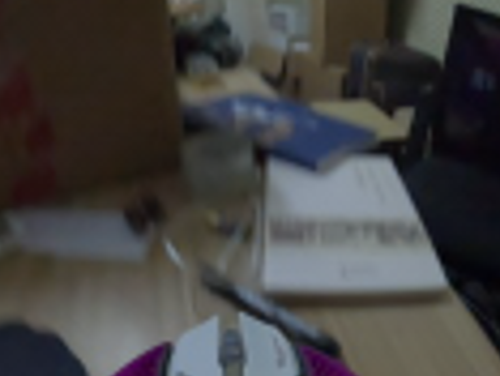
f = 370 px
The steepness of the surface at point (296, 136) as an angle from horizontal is 5°.
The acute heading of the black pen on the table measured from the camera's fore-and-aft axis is 50°.
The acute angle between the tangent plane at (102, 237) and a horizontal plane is 1°.
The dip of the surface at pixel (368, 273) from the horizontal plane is 3°.
